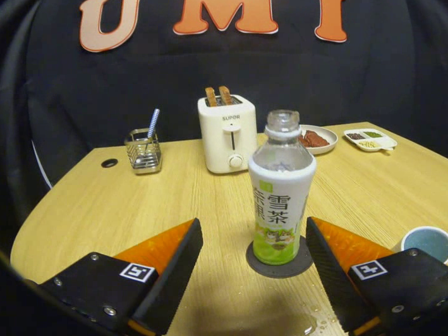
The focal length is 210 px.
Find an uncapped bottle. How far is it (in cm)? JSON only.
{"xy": [281, 186], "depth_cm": 15.7}
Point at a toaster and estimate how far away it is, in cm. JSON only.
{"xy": [227, 134], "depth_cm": 43.0}
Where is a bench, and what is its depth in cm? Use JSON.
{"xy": [110, 211], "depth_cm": 30.9}
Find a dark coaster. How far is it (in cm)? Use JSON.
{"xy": [281, 267], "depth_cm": 22.2}
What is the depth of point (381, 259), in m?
0.07
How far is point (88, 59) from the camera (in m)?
0.50
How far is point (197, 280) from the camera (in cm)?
19.8
